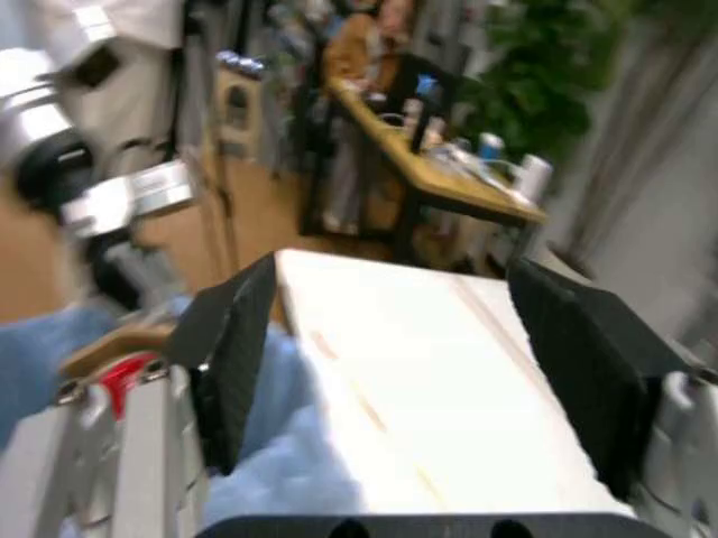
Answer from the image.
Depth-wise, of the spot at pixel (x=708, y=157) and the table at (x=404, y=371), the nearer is the table at (x=404, y=371).
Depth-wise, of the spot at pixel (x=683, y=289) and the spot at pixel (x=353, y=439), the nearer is the spot at pixel (x=353, y=439).
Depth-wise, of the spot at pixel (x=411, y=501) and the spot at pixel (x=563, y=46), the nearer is the spot at pixel (x=411, y=501).
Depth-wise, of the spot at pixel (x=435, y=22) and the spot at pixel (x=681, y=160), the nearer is the spot at pixel (x=681, y=160).
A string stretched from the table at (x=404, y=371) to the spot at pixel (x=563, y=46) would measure 250 centimetres.
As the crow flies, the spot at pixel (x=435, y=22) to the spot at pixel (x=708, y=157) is 216 centimetres.
